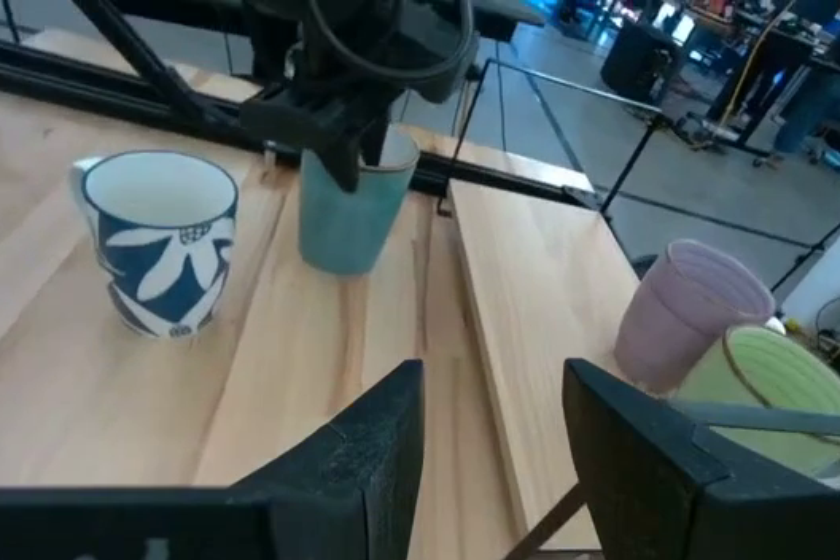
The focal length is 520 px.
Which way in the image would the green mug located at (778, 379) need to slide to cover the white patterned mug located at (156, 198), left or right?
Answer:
Left.
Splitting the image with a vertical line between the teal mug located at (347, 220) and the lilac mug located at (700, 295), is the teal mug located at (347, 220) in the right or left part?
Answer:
Left.
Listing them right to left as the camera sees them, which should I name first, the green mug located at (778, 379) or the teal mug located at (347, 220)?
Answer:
The green mug.
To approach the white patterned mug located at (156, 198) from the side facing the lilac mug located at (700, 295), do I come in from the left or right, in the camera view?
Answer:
Right.
